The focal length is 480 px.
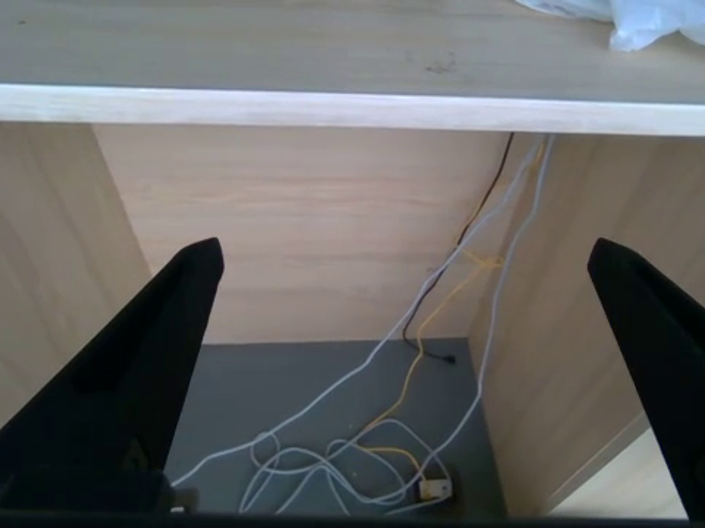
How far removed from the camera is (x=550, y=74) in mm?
268

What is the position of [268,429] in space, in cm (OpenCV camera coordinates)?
(-18.3, 36.5, 105.6)

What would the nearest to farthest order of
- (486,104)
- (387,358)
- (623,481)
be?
(486,104), (623,481), (387,358)

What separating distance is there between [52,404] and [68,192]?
28.30 inches

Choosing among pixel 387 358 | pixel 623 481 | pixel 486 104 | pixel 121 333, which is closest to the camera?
pixel 121 333

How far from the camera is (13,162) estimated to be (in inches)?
22.98

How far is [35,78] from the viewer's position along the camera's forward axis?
23.8cm

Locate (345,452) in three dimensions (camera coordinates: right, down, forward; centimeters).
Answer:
(-1.2, 41.1, 103.4)

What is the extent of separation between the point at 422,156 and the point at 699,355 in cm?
76.6

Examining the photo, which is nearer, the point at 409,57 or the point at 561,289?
the point at 409,57

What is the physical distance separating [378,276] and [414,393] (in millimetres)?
299

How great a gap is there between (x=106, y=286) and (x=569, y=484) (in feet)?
2.66

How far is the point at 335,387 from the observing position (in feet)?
3.66

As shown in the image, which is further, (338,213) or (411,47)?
(338,213)

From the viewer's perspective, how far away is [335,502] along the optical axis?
98.1cm

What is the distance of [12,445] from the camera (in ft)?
0.24

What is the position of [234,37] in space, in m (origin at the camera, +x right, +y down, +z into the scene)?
(-0.065, -0.125, 0.272)

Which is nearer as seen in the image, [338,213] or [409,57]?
[409,57]

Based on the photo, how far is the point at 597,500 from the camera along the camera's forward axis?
0.75m

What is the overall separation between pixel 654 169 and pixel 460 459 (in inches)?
28.98

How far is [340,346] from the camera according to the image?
1.18m

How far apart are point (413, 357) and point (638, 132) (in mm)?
945

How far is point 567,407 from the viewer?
0.74m
